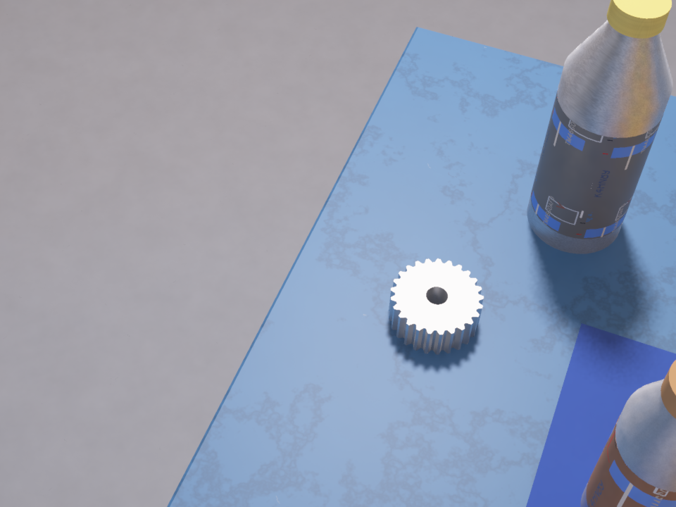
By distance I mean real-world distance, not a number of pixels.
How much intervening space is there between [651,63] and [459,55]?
9.15 inches

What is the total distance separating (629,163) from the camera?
1.955ft

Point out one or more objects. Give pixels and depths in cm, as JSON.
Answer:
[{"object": "gear", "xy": [435, 306], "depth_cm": 60.6}]

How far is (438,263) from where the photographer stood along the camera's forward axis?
62.5cm

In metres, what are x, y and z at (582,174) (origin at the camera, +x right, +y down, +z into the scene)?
(0.140, -0.045, 0.604)

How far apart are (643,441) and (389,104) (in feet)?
1.121

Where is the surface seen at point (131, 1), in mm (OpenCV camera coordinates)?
(-422, -515, 2158)

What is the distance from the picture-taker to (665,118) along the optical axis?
2.405 ft

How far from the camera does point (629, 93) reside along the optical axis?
0.557 meters

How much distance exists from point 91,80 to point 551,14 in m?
0.934

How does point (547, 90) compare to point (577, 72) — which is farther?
point (547, 90)

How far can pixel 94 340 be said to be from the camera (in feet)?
5.444

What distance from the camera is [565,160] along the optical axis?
605 mm

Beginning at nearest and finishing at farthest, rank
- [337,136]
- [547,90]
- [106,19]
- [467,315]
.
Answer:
1. [467,315]
2. [547,90]
3. [337,136]
4. [106,19]

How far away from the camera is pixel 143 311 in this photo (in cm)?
169.5

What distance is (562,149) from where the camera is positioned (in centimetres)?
60.3

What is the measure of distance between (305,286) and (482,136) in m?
0.174

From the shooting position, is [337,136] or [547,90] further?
[337,136]
